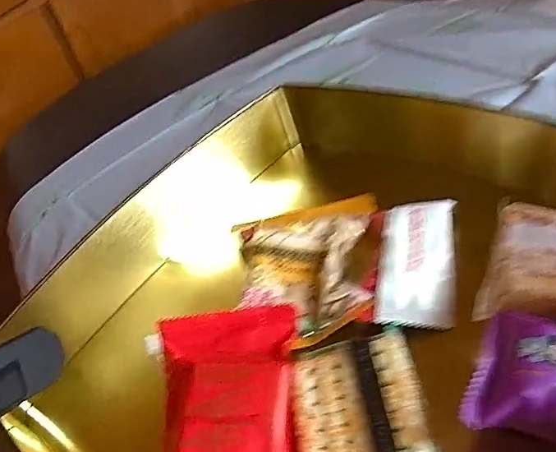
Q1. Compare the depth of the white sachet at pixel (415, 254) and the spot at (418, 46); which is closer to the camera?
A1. Going with the white sachet at pixel (415, 254).

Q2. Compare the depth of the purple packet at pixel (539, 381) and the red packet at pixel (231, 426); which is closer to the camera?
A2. Going with the purple packet.

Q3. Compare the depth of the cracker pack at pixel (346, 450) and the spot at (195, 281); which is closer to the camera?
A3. Going with the cracker pack at pixel (346, 450).

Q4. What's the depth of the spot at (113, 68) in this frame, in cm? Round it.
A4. About 76 cm.

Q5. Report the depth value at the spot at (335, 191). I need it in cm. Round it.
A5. Somewhere near 32 cm.

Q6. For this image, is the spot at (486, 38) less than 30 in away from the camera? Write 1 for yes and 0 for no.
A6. 1

